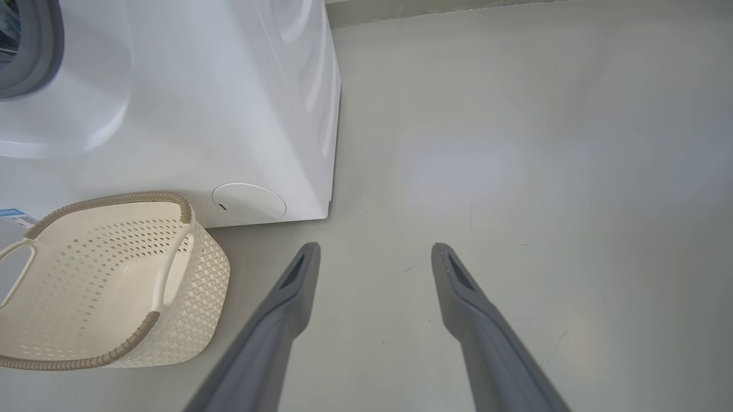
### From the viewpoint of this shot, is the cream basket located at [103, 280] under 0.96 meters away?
yes

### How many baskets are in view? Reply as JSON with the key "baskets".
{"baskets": 1}

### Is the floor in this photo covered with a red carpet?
No, the floor is bare, smooth and grey.

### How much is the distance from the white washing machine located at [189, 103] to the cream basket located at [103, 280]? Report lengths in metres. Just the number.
0.396

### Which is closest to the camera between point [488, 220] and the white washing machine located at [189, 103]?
white washing machine located at [189, 103]

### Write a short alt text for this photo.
An empty cream laundry basket sits on a grey floor beside a white washing machine, with two gripper fingers in front.

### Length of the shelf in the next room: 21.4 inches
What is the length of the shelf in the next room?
21.4 inches

